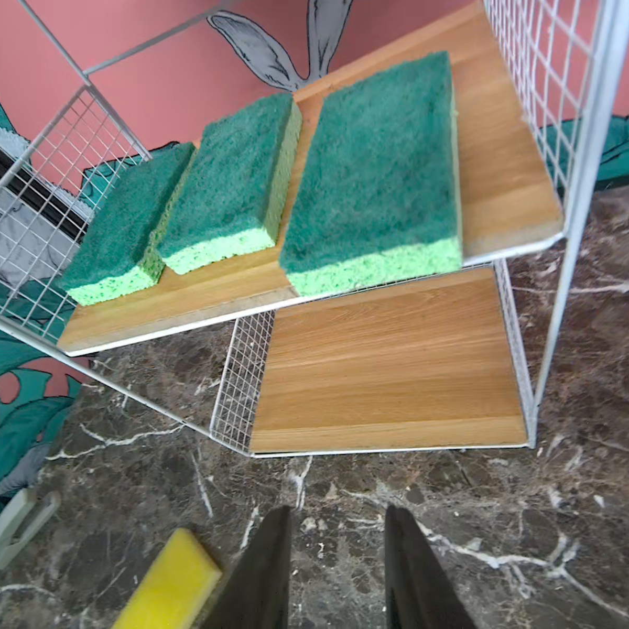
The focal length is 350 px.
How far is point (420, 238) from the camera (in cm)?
12.2
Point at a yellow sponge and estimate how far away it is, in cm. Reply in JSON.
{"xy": [172, 593], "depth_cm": 35.7}
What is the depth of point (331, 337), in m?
0.447
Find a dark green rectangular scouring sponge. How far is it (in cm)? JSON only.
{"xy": [116, 265], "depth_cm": 20.9}
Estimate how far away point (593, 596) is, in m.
0.255
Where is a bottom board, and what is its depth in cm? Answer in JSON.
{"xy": [389, 368], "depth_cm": 39.4}
